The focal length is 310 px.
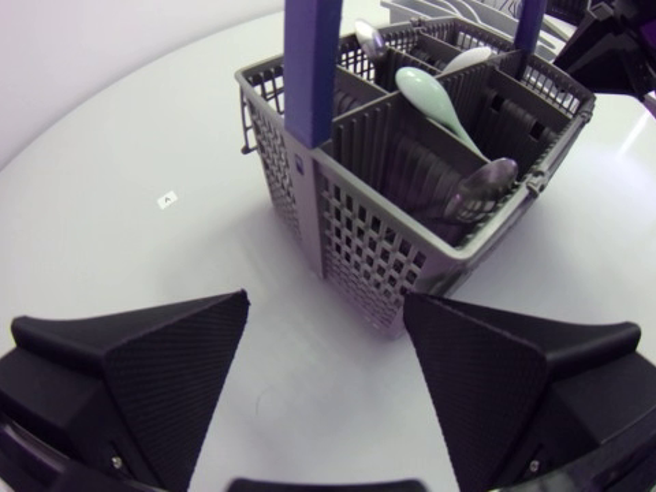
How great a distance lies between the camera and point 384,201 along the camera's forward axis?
4.24 inches

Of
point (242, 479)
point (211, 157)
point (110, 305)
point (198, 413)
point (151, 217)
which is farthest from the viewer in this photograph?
point (211, 157)

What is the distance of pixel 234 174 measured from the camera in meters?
0.265

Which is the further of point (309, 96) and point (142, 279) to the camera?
point (142, 279)

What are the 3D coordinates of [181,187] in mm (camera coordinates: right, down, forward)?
(-136, -52, 260)

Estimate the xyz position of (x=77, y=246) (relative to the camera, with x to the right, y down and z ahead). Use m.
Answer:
(-0.241, 0.006, 0.227)

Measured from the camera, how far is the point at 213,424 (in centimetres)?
16.1

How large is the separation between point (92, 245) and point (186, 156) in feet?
0.429

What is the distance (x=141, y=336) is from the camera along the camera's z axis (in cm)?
5.2

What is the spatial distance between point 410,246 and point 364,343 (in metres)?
0.098

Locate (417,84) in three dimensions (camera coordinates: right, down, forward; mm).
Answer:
(48, -86, 145)

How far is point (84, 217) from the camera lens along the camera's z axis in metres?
0.245

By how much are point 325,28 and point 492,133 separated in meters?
0.179

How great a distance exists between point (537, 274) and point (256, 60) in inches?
17.42

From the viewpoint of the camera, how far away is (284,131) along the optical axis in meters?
0.134

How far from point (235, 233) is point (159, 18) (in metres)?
0.482

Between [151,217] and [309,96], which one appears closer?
[309,96]

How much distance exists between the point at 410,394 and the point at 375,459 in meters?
0.047

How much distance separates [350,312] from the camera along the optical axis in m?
0.200

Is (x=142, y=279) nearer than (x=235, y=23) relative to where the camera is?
Yes

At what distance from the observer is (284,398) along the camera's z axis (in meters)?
0.172

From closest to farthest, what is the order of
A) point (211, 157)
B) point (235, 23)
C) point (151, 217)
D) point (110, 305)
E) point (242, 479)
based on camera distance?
1. point (242, 479)
2. point (110, 305)
3. point (151, 217)
4. point (211, 157)
5. point (235, 23)

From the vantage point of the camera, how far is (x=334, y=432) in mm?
160
